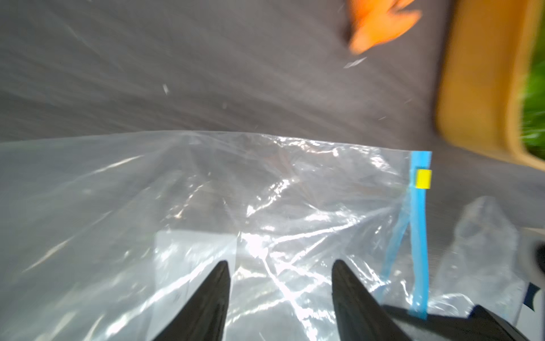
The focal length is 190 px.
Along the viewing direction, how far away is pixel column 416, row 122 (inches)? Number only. 8.6
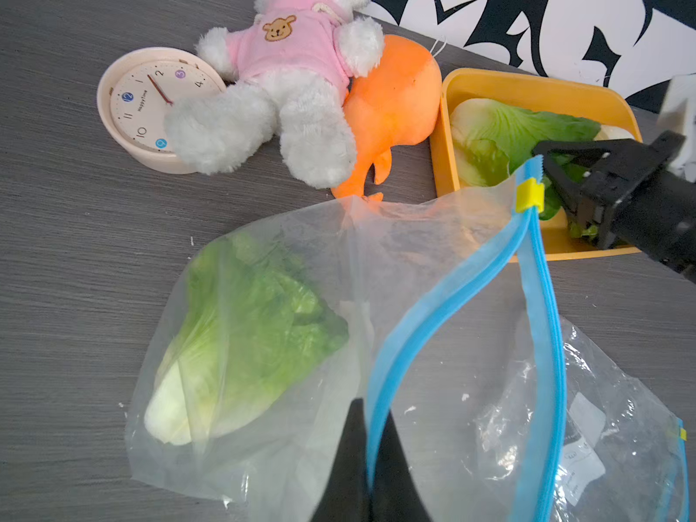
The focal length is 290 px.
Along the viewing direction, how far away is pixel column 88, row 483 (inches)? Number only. 10.8
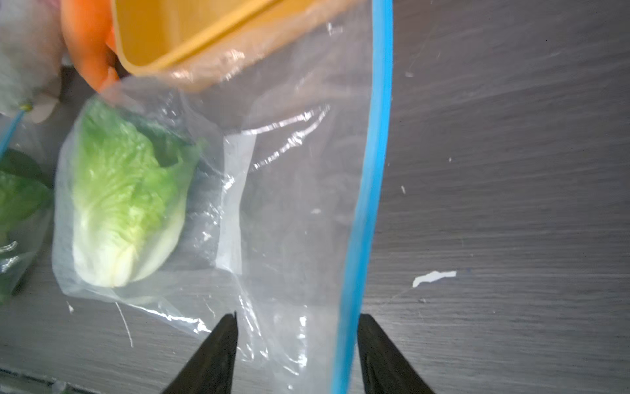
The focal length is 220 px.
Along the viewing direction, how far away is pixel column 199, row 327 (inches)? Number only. 9.9
